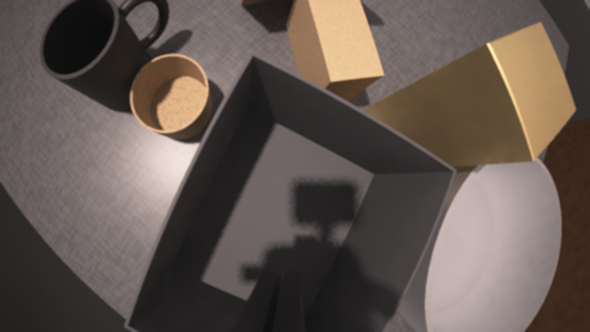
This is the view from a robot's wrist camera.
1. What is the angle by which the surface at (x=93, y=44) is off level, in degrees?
about 90 deg
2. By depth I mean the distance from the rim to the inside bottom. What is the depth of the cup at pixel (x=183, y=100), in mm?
about 44 mm
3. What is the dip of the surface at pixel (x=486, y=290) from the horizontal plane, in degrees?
about 82 deg
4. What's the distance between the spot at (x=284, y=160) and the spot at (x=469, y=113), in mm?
about 162 mm
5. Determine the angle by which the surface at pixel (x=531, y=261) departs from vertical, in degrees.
about 6 deg
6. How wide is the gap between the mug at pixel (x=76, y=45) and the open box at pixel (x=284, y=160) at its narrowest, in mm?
about 88 mm
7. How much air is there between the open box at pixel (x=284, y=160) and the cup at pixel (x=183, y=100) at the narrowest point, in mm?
about 23 mm
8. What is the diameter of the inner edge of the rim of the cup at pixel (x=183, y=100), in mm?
about 60 mm
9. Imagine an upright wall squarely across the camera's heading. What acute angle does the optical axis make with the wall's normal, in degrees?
about 79 deg
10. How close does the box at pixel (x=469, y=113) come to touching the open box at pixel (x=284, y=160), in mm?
about 13 mm
